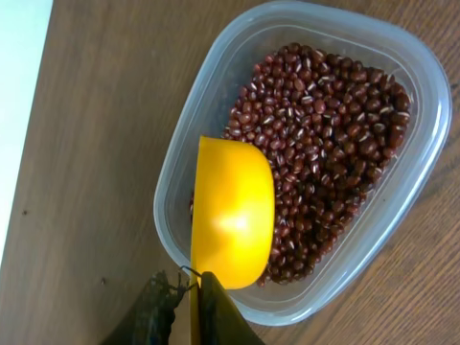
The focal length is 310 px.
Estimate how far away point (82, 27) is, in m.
0.350
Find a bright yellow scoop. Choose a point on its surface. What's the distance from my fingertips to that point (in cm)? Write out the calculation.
Where the fingertips would meet: at (185, 286), depth ≈ 9.5 cm
Bright yellow scoop: at (234, 183), depth ≈ 11.1 cm
Ahead = object depth − fingertip depth = 11.1 − 9.5 = 1.6 cm
Right of the fingertips ≈ 1.7 cm
Down from the fingertips ≈ -3.1 cm
Straight-line distance = √(ahead² + right² + down²) = √(1.6² + 1.7² + (-3.1)²) = 3.9 cm
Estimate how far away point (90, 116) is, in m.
0.354
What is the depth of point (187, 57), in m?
0.271
